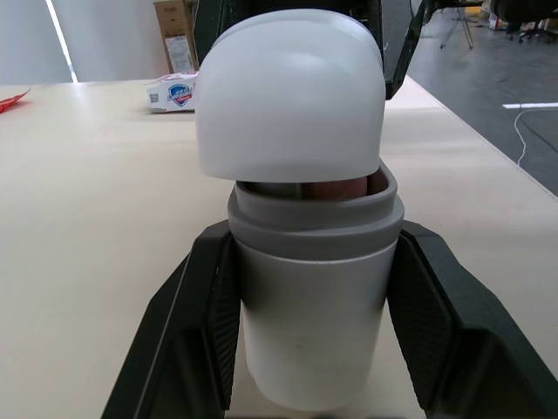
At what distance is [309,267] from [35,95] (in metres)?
0.67

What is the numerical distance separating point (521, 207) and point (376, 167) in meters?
0.20

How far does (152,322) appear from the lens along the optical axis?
6.4 cm

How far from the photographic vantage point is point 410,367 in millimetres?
77

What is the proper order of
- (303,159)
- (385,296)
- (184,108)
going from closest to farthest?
(303,159), (385,296), (184,108)

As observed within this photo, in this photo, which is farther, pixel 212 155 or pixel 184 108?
pixel 184 108

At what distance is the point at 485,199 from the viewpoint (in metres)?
0.23

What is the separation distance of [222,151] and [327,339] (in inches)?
1.97

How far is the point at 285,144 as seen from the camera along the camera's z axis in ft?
0.21

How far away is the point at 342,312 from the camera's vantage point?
78 mm

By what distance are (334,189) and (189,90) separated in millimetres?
388

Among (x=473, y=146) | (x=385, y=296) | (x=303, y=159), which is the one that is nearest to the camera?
(x=303, y=159)

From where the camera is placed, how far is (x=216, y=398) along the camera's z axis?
0.07m

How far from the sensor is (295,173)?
0.07 metres

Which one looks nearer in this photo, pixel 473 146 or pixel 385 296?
pixel 385 296

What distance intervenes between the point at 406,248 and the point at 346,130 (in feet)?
0.10

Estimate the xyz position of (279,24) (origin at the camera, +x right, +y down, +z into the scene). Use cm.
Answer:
(0.0, -3.7, 6.7)

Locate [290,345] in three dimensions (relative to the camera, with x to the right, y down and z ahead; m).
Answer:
(0.003, 0.033, 0.085)

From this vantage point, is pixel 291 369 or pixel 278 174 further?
pixel 291 369

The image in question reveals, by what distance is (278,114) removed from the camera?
0.06 meters

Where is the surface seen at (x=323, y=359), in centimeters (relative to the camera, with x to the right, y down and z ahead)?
(1.1, 3.7, 8.5)

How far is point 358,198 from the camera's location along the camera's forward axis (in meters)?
0.07

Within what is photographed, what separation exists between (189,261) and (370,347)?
0.05 m
